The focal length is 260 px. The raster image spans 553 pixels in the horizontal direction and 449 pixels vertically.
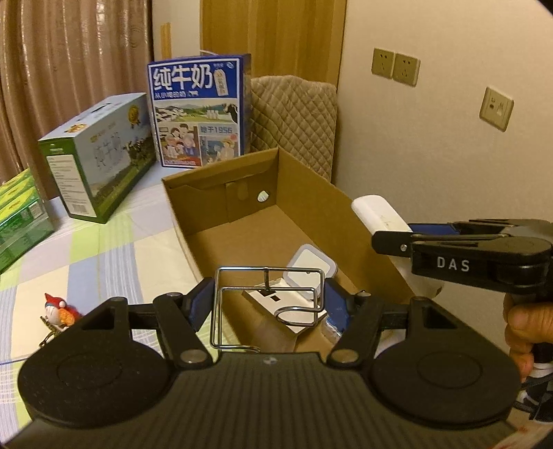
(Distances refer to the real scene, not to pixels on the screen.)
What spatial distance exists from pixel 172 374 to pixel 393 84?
85.0 cm

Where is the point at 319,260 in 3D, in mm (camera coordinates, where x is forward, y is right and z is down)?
(354, 70, 58)

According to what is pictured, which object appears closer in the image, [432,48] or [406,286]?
[406,286]

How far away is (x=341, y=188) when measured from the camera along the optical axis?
1023mm

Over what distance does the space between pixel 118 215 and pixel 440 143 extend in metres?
0.842

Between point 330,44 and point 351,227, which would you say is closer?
point 351,227

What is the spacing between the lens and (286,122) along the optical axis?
28.93 inches

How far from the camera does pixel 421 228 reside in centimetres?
20.2

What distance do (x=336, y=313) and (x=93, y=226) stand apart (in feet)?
1.738

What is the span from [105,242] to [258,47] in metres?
0.621

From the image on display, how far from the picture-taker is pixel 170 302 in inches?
3.61

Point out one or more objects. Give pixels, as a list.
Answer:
- small lidded container [311,263]

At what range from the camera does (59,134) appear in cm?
34.5

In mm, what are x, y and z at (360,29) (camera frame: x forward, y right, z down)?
(645, 299, -624)

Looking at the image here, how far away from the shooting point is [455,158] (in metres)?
0.568

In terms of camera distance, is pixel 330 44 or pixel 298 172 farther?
pixel 330 44

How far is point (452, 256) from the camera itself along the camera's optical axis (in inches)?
4.21

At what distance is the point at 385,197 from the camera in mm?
844
